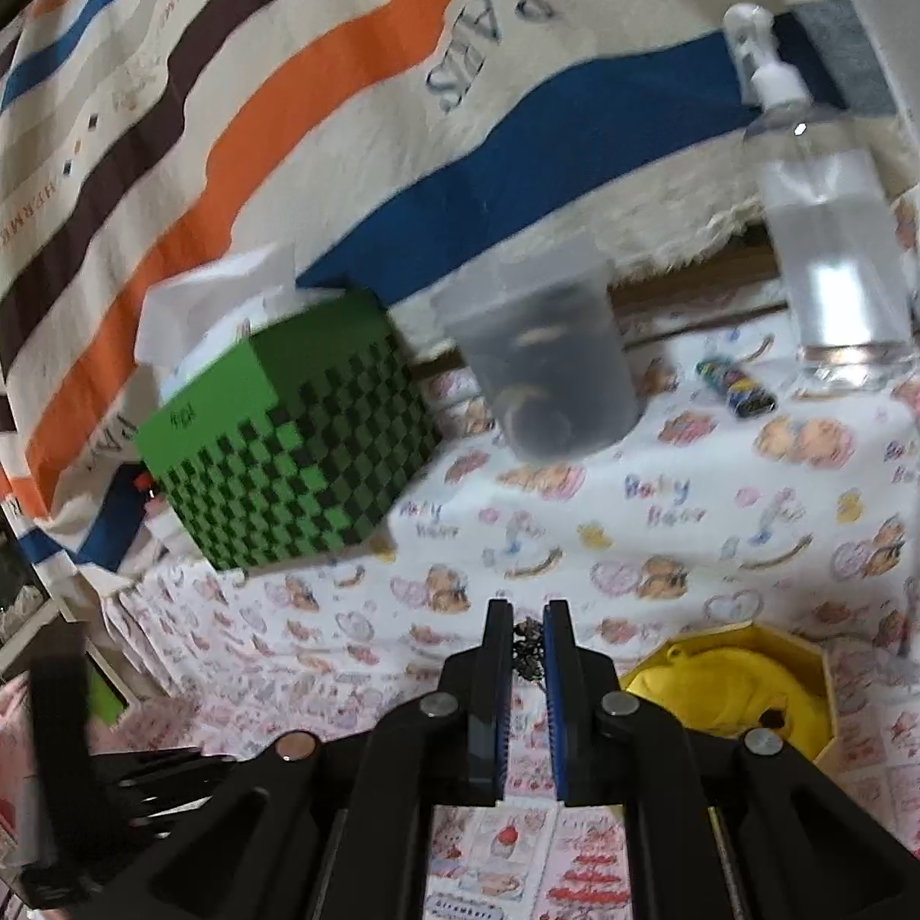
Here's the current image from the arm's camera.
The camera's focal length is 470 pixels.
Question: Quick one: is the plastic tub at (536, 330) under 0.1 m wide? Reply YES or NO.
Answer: YES.

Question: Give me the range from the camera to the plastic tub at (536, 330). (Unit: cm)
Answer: 20.8 cm from the camera.

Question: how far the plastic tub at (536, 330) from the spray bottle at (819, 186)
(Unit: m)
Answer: 0.167 m

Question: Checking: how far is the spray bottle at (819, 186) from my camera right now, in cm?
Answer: The spray bottle at (819, 186) sits about 15.9 cm away.

